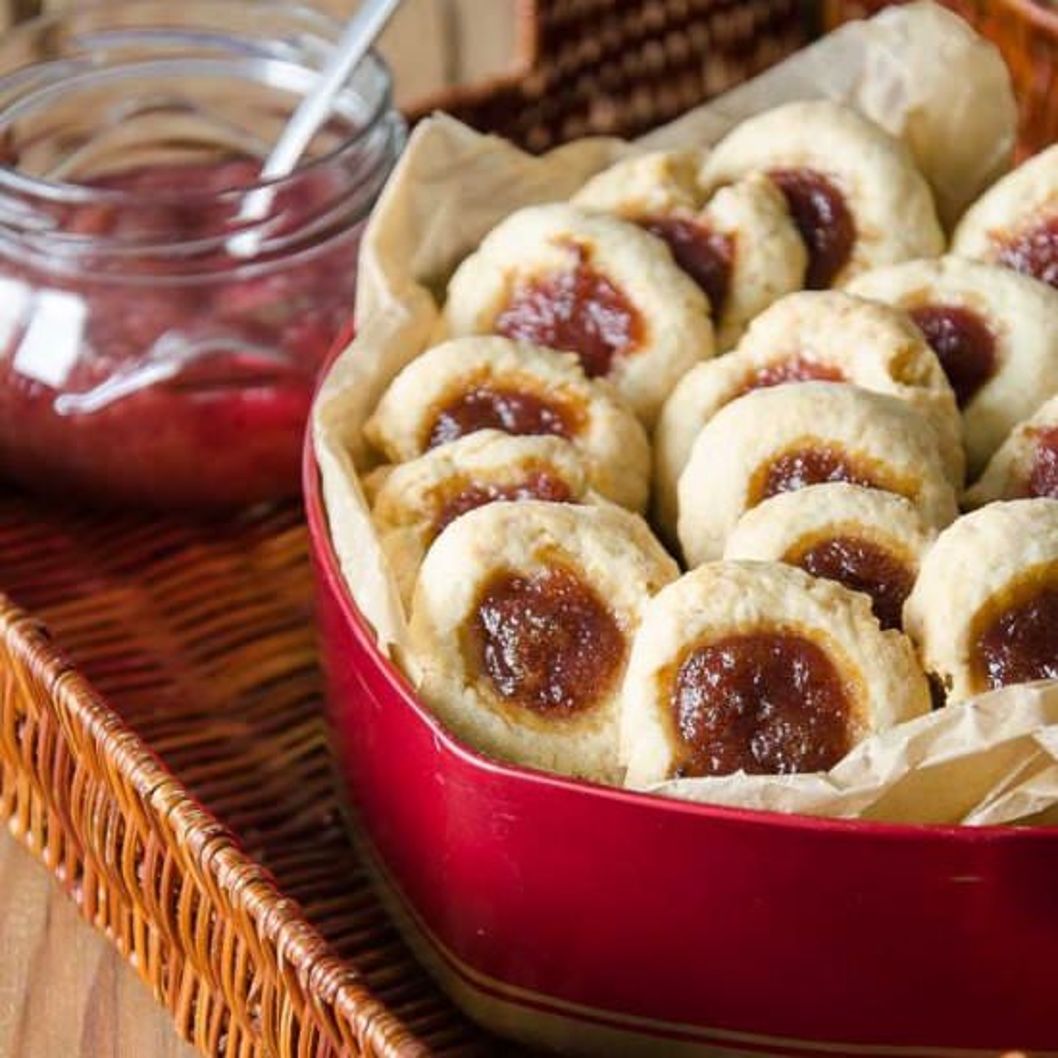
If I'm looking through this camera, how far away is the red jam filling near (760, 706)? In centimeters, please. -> About 53.0 cm from the camera.
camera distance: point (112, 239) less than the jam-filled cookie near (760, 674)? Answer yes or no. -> no
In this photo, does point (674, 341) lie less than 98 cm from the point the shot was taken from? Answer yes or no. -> yes
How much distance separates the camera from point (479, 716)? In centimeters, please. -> Around 54.3 cm.
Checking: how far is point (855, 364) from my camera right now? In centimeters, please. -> I'd say 59.0 cm.
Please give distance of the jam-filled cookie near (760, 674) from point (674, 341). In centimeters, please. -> 10.6 cm or so.
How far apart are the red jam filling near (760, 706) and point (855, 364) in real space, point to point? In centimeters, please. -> Roughly 8.9 cm in a straight line.
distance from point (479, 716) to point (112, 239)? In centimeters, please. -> Just about 18.1 cm.
